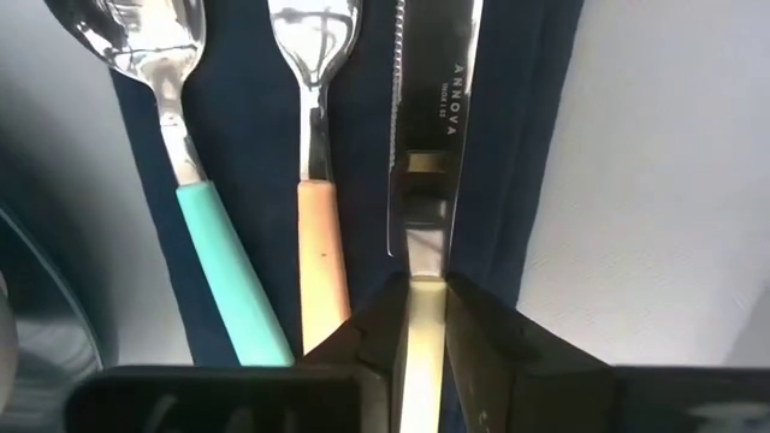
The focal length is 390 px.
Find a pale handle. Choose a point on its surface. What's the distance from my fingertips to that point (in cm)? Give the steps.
Where the fingertips would meet: at (424, 286), depth ≈ 10.9 cm
Pale handle: at (325, 304), depth ≈ 11.3 cm
Ahead = object depth - fingertip depth = 11.3 - 10.9 = 0.4 cm
Right of the fingertips ≈ -2.8 cm
Down from the fingertips ≈ 0.6 cm
Straight-line distance = √(ahead² + right² + down²) = √(0.4² + (-2.8)² + 0.6²) = 2.9 cm
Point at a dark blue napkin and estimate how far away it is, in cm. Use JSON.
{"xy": [242, 94], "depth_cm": 10.4}
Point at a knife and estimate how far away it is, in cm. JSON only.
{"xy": [431, 37], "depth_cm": 8.9}
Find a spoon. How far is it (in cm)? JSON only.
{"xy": [142, 34], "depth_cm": 9.3}
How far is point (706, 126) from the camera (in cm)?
10.1
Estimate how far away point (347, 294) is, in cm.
11.5
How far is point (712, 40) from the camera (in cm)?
9.2
